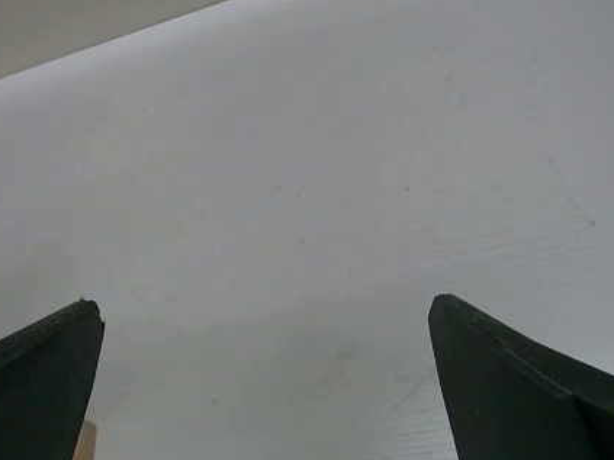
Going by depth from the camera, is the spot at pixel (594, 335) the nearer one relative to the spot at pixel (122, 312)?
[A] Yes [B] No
[A]

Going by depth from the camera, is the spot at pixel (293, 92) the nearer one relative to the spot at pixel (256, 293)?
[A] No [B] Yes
[A]

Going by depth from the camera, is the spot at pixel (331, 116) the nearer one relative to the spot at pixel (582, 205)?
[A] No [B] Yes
[A]

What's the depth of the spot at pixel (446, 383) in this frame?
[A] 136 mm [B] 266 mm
[A]

